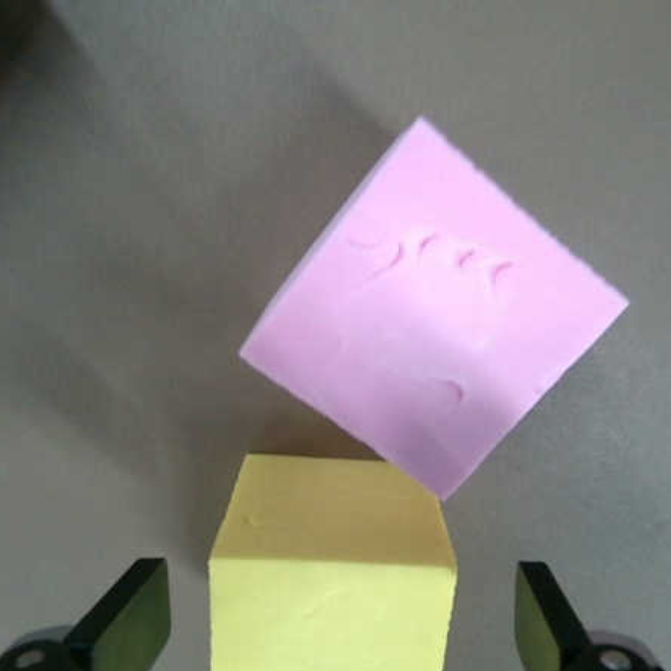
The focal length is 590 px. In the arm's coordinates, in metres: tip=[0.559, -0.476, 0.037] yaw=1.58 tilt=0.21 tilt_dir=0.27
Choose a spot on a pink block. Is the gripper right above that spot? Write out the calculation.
Pink block: at (432, 312)
Spot straight below the gripper: (342, 594)
Gap right in the picture ≈ 0.023 m
Gap up in the picture ≈ 0.082 m
Picture right, in the arm's axes = (cos(yaw), sin(yaw)) = (cos(1.58), sin(1.58)) = (-0.009, 1.000)
Picture up, in the arm's axes = (-sin(yaw), cos(yaw)) = (-1.000, -0.009)
Move = gap right × picture right + gap up × picture up = 0.023 × (-0.009, 1.000) + 0.082 × (-1.000, -0.009) = (-0.082, 0.022) m
Target = tip + move = (0.559, -0.476) + (-0.082, 0.022) = (0.477, -0.454) m
Distance to move = √((-0.082)² + 0.022²) = 0.085 m
Lined up (within 0.02 m)? 0.085 ≥ 0.02, so no
